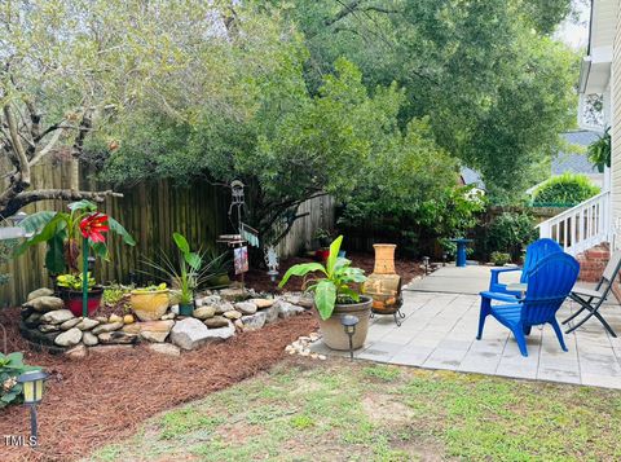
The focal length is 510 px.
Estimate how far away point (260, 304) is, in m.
5.977
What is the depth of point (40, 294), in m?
5.004
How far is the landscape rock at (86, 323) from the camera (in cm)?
472.3
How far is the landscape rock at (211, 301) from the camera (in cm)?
583.6
